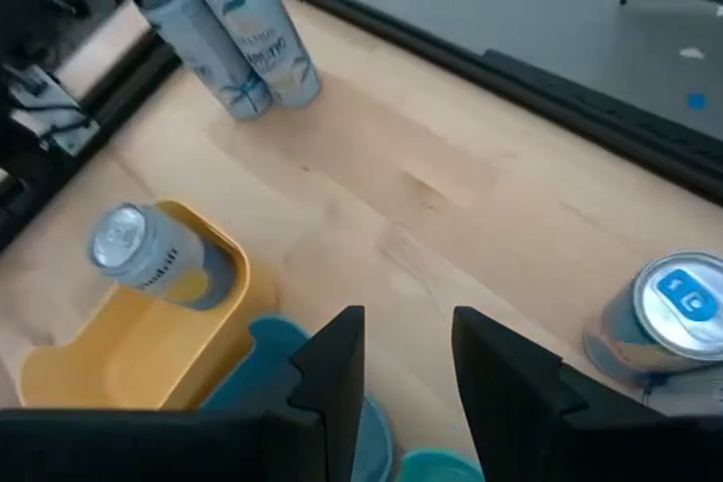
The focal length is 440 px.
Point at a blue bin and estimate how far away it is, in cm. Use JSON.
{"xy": [279, 335], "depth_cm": 32.7}
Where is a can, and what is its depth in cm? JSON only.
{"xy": [147, 252], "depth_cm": 31.2}
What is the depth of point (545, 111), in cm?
39.1
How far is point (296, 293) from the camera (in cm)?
40.2
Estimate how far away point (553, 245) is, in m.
0.355
